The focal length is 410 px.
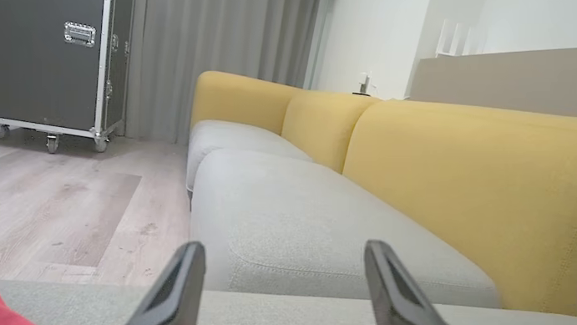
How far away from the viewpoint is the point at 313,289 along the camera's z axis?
2.091ft

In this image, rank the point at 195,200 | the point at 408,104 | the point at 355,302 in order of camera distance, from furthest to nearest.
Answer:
the point at 408,104 > the point at 195,200 > the point at 355,302

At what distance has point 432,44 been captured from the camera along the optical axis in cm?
200.0

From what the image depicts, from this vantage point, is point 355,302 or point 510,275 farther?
point 510,275

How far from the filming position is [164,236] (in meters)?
1.52

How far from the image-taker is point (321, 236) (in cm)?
74.1

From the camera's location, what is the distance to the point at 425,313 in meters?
0.07

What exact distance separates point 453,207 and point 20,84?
2.35 meters

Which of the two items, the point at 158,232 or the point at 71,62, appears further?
the point at 71,62

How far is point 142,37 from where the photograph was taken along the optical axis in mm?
3443

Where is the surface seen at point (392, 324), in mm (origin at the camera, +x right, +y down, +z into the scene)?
(21, 32, 78)

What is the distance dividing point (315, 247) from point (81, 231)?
41.55 inches

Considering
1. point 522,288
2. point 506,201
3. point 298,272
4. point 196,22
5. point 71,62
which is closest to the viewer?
point 298,272

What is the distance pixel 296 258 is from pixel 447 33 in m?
1.67

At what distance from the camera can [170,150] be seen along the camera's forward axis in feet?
10.51

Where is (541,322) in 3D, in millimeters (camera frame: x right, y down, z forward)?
(348, 218, 532)

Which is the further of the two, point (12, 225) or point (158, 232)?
point (158, 232)

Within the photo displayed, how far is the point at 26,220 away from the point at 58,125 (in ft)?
3.72

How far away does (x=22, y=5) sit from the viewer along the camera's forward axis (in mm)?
2228

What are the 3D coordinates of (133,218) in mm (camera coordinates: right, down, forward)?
(-629, 227, 1628)

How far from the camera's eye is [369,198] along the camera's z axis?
1215 millimetres

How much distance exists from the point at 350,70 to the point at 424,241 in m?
2.04

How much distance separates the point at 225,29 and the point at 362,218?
3.01 meters
